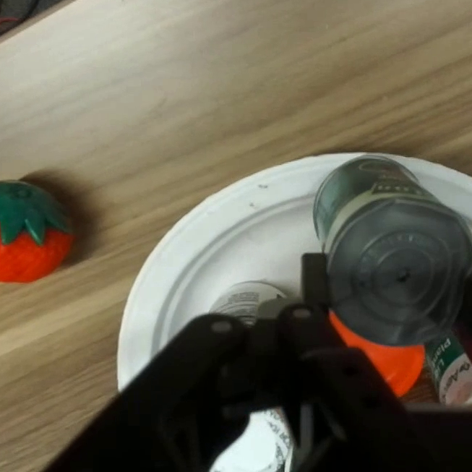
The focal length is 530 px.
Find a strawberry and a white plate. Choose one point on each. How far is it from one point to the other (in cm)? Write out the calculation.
Strawberry: at (15, 238), depth: about 21.2 cm
White plate: at (243, 236), depth: about 24.6 cm
Offset across the image: about 8.8 cm
Depth offset = 24.6 - 21.2 = 3.4 cm
Straight-line distance = sqrt(offset across the image^2 + depth offset^2) = sqrt(8.8^2 + 3.4^2) = 9.4 cm
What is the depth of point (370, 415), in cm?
8.5
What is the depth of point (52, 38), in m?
0.225
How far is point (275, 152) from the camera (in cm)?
23.9
